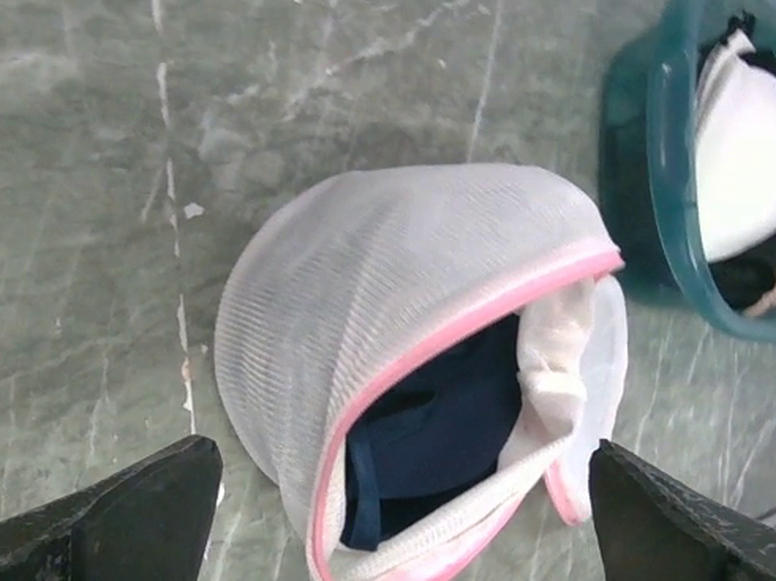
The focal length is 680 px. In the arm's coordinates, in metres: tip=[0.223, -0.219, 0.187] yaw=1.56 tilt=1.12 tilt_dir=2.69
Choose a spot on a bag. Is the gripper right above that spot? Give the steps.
Bag: at (414, 251)
Spot straight below the gripper: (134, 431)
Gap right in the image ≈ 0.056 m
Gap up in the image ≈ 0.065 m
Image right, in the arm's axes = (cos(yaw), sin(yaw)) = (cos(1.56), sin(1.56)) = (0.011, 1.000)
Image up, in the arm's axes = (-sin(yaw), cos(yaw)) = (-1.000, 0.011)
Move = gap right × image right + gap up × image up = 0.056 × (0.011, 1.000) + 0.065 × (-1.000, 0.011) = (-0.064, 0.057) m
Goal = tip + move = (0.223, -0.219) + (-0.064, 0.057) = (0.159, -0.162) m
Distance to move = √((-0.064)² + 0.057²) = 0.086 m
Lined up (within 0.02 m)? 0.086 ≥ 0.02, so no
